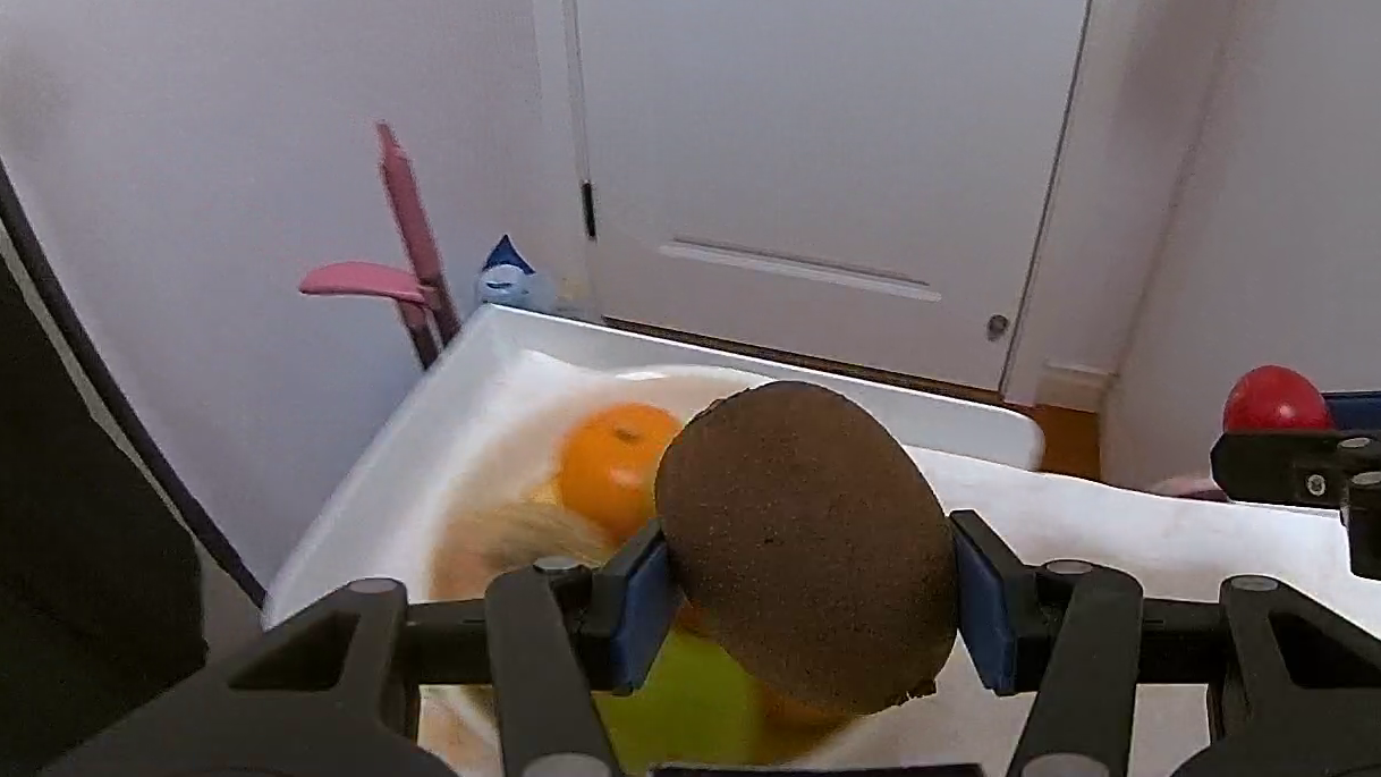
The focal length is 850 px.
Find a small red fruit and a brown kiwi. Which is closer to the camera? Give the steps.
Small red fruit: pixel (1271, 397), depth ≈ 19.8 cm
Brown kiwi: pixel (805, 530), depth ≈ 12.9 cm
Depths: 12.9 < 19.8
Closer to the camera: brown kiwi
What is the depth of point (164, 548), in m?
0.53
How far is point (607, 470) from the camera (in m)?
0.31
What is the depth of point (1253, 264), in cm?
84.6
